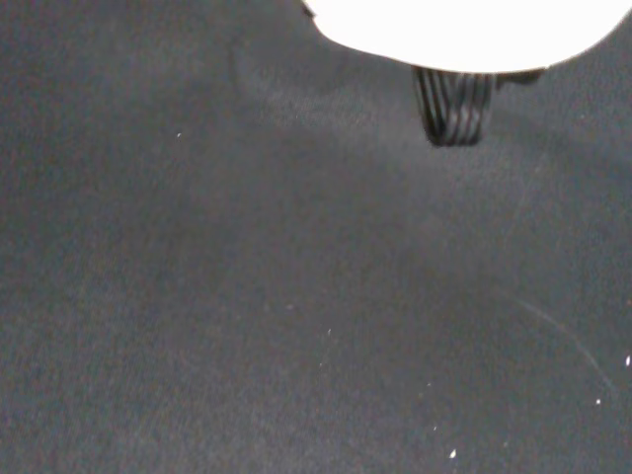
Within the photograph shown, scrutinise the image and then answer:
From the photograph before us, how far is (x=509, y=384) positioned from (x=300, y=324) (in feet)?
0.25

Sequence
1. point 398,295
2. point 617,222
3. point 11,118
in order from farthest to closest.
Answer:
1. point 617,222
2. point 398,295
3. point 11,118

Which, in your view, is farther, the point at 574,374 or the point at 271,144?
the point at 574,374

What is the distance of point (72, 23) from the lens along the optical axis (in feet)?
0.59

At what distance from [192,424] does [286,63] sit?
0.12 m

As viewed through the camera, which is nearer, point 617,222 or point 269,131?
point 269,131

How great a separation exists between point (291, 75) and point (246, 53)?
0.02 metres

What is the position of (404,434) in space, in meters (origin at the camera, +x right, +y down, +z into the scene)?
(0.028, 0.064, 0.197)

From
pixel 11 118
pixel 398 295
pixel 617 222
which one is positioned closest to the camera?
pixel 11 118

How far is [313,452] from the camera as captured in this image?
188 millimetres

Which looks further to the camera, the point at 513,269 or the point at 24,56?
the point at 513,269

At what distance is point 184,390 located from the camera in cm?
18.0

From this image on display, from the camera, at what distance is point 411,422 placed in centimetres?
19.7

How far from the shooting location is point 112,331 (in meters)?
0.18

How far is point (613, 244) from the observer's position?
0.735 feet

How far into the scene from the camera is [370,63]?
0.20 m

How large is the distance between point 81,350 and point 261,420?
0.186 feet

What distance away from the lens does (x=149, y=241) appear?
18.1 centimetres

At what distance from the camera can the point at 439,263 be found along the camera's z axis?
205 mm

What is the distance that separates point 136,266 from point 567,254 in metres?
0.15

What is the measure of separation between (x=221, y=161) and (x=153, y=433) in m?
0.08

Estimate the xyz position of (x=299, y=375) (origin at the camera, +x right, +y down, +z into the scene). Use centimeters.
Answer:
(-0.6, 4.3, 18.9)

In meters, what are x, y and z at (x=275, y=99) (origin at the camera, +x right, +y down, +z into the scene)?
(-0.014, -0.045, 0.194)
